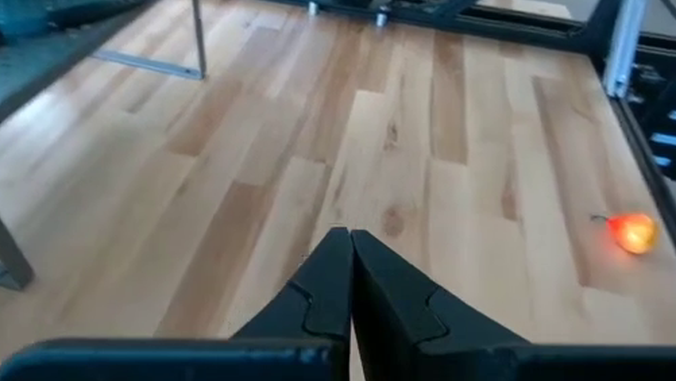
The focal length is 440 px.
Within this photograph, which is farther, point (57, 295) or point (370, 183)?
point (370, 183)

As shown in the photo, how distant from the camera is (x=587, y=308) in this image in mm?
356

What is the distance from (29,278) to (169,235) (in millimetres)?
105

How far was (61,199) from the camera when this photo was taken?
366 mm

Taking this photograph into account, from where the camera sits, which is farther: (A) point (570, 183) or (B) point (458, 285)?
(A) point (570, 183)

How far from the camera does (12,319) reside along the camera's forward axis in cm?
28.8

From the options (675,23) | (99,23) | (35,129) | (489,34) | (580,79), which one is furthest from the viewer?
(675,23)

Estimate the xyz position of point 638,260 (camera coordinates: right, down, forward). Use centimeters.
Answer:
(26.0, 6.0, 39.7)

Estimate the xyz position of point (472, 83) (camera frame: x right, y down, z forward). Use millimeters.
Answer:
(174, -140, 576)

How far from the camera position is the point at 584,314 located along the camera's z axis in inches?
13.88

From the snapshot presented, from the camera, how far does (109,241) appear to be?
34.3 cm

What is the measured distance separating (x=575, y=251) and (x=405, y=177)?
16.1 cm

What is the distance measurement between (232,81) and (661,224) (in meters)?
0.470

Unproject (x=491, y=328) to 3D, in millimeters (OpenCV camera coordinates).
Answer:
(21, 19, 63)

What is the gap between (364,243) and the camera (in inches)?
3.80

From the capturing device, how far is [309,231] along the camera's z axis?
37.5 cm

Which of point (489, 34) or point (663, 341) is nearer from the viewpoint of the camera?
point (663, 341)

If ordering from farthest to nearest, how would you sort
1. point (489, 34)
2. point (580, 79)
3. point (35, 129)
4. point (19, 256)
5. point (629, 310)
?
1. point (489, 34)
2. point (580, 79)
3. point (35, 129)
4. point (629, 310)
5. point (19, 256)

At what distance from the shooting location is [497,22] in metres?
0.669

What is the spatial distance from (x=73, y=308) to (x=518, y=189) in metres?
0.403

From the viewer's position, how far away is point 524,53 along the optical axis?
2.134ft

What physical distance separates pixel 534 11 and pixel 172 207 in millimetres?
658

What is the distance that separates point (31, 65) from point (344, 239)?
0.287 meters
